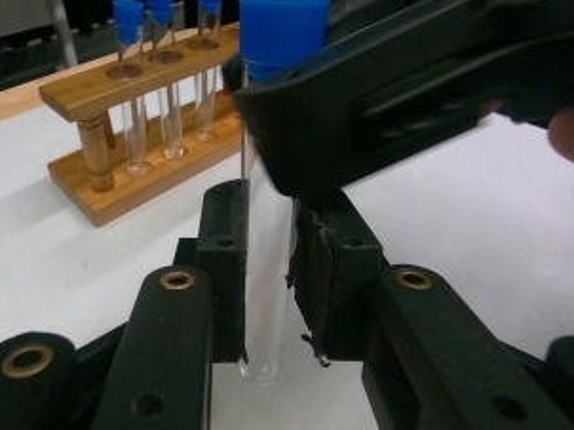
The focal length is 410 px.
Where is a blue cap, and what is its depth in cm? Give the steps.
Position in the image: (284, 16)
Edges: (240, 36), (324, 36)
Apparent size = 324 - 240 = 84 px
True size: about 1.3 cm
Distance = focal length * true size / apparent size = 410 * 1.3 / 84 = 6.3 cm
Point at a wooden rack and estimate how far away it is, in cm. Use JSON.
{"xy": [107, 193], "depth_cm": 27.0}
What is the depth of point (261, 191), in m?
0.08
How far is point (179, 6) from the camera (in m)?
2.50
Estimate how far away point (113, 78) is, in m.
0.23
